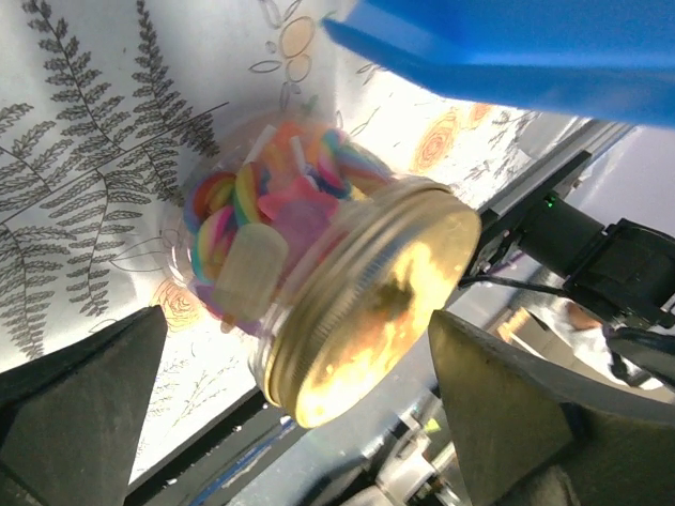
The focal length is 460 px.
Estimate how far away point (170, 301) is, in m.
0.171
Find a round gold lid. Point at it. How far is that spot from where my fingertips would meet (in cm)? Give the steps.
Where the fingertips would meet: at (295, 319), depth ≈ 14.9 cm
Round gold lid: at (383, 280), depth ≈ 11.3 cm
Ahead = object depth − fingertip depth = 11.3 − 14.9 = -3.6 cm
Right of the fingertips ≈ 2.2 cm
Down from the fingertips ≈ -1.4 cm
Total distance = √(ahead² + right² + down²) = √((-3.6)² + 2.2² + (-1.4)²) = 4.4 cm
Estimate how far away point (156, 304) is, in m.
0.166
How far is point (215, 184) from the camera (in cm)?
13.7
